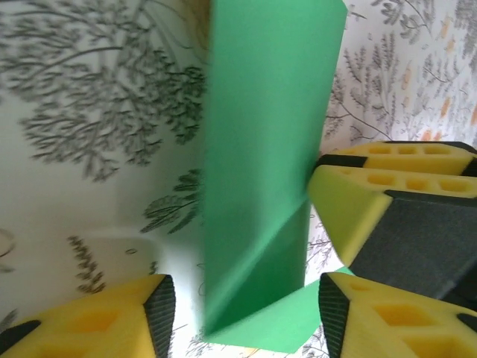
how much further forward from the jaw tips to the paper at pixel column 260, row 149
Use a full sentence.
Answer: The along-axis distance from the fingertips to the paper at pixel column 260, row 149 works out to 3.5 cm.
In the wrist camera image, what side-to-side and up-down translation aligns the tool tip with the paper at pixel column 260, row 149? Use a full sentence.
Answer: To face the paper at pixel column 260, row 149 head-on, the hand should translate 0.5 cm right and 3.4 cm up.
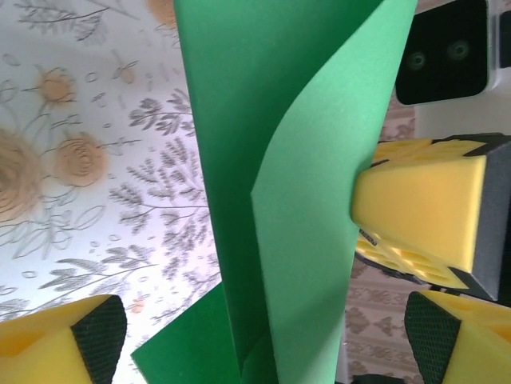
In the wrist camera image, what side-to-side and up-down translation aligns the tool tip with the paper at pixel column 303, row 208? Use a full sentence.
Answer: To face the paper at pixel column 303, row 208 head-on, the hand should translate 0.9 cm right and 3.7 cm up.
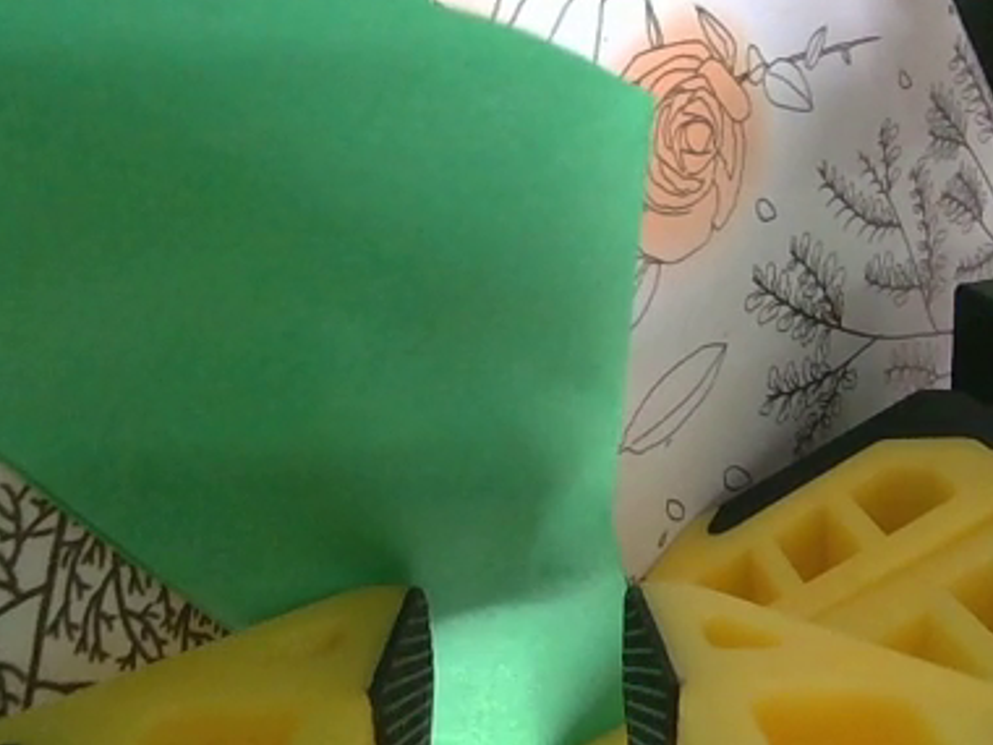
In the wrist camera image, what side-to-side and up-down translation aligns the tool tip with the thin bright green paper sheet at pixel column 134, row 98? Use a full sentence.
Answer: To face the thin bright green paper sheet at pixel column 134, row 98 head-on, the hand should translate 2.8 cm left and 5.1 cm up.
